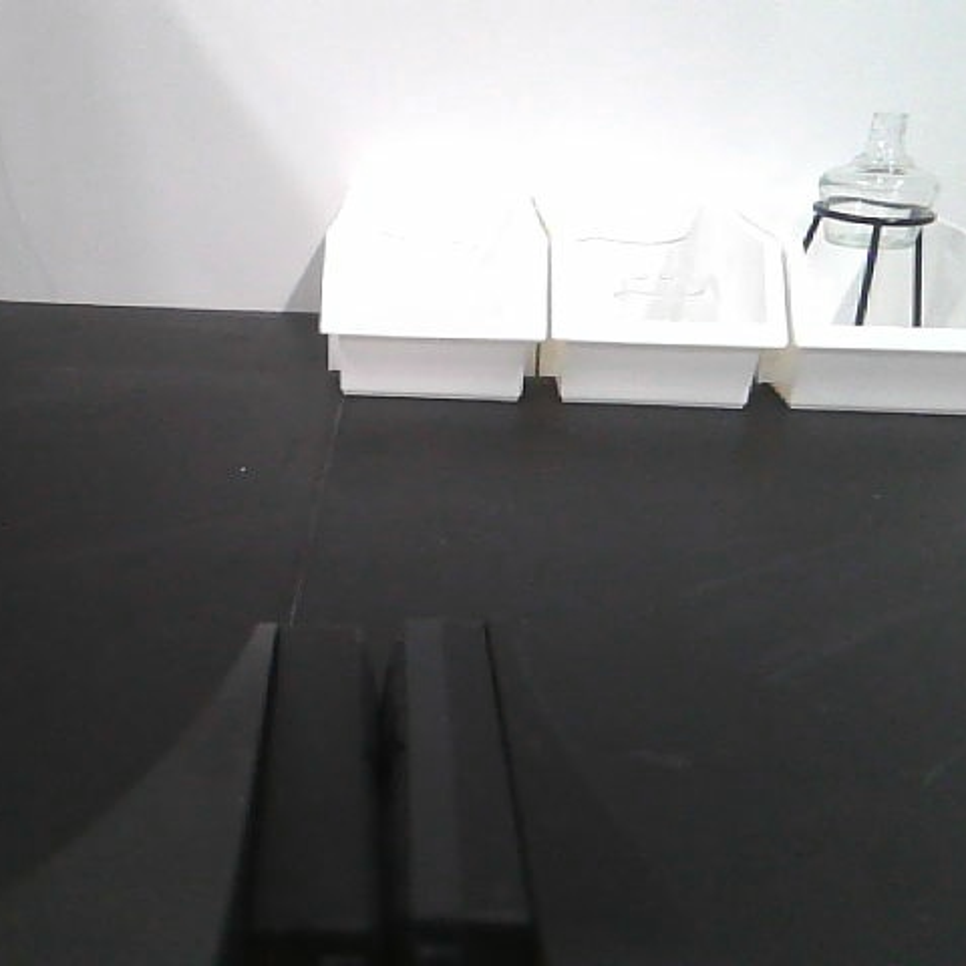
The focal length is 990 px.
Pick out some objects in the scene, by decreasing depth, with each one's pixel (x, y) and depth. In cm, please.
1. white plastic bin: [427, 290]; 73.1 cm
2. white plastic bin: [659, 302]; 70.1 cm
3. clear glass bottle: [884, 172]; 69.2 cm
4. black metal ring stand: [916, 216]; 68.6 cm

